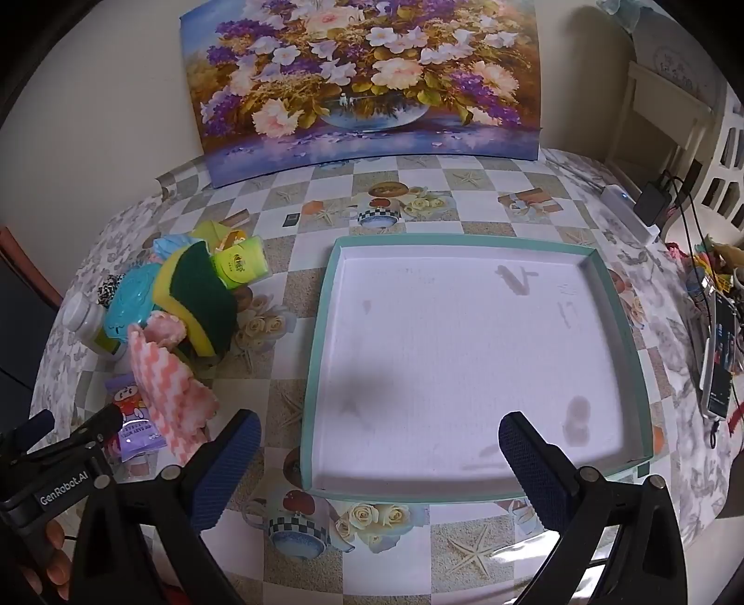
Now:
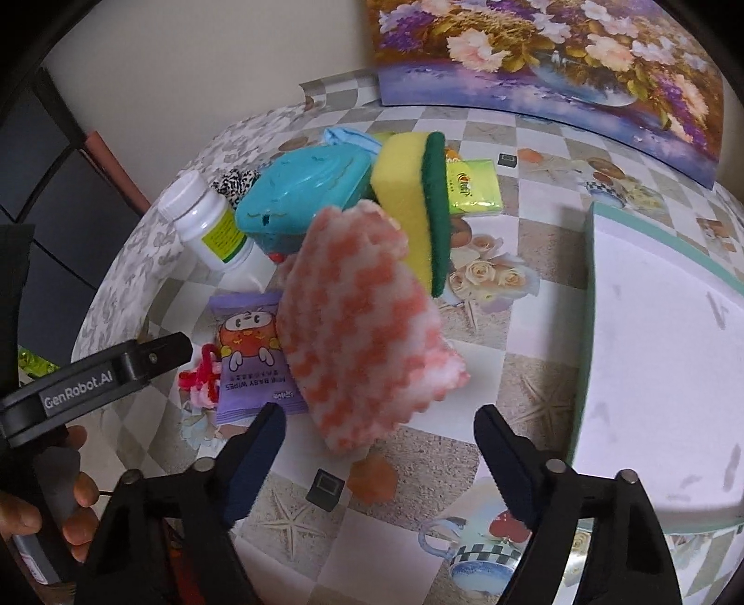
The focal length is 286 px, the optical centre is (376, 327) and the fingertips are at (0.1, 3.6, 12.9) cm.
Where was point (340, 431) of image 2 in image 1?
[179, 449]
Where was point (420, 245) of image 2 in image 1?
[192, 326]
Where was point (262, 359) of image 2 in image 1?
[136, 415]
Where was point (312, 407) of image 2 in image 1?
[166, 438]
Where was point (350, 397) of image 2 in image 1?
[177, 428]
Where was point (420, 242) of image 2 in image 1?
[191, 325]
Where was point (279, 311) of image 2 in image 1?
[136, 384]
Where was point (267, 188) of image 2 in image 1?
[116, 305]
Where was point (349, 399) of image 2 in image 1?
[177, 429]
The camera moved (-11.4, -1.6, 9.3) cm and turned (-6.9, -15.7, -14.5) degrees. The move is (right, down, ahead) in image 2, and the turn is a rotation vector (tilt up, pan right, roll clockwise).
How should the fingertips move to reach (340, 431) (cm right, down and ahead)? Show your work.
Same point in image 1: (179, 449)
Lens distortion: too large to triangulate
Depth ~ 15.1 cm
Right of the camera ~ -2.0 cm
Down from the camera ~ 5.8 cm
From the fingertips = (right, down, depth) - fingertips = (-2.0, 5.8, 15.1) - (0.1, 3.6, 12.9) = (-2.1, 2.2, 2.2) cm
Between the fingers? no
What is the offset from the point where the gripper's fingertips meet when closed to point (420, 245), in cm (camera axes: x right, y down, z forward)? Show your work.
Same point in image 1: (192, 326)
Lens distortion: too large to triangulate
Depth ~ 14.9 cm
Right of the camera ~ 2.4 cm
Down from the camera ~ -4.5 cm
From the fingertips = (right, down, depth) - fingertips = (2.4, -4.5, 14.9) - (0.1, 3.6, 12.9) = (2.3, -8.1, 2.0) cm
Between the fingers? no
